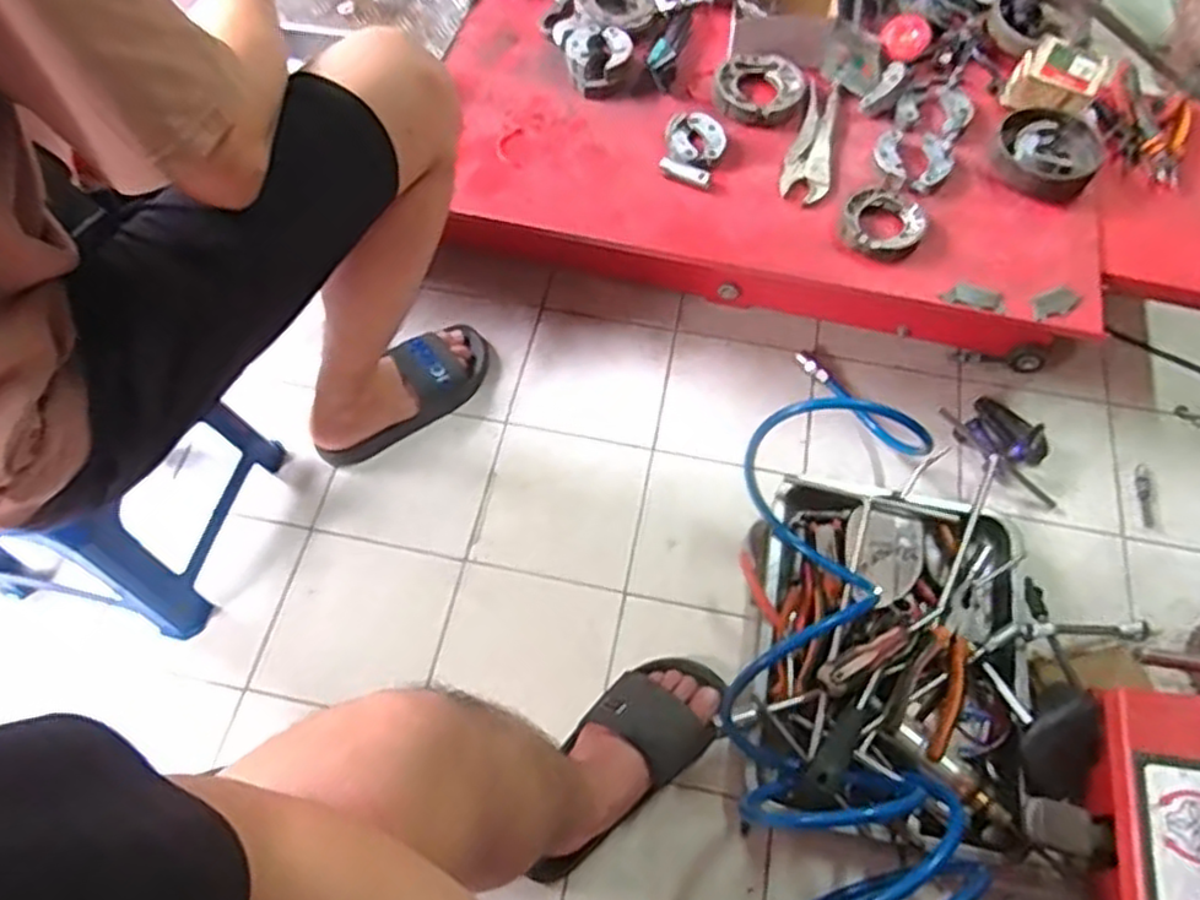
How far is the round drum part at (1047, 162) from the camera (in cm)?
101.8
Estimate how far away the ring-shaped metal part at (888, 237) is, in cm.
96.8
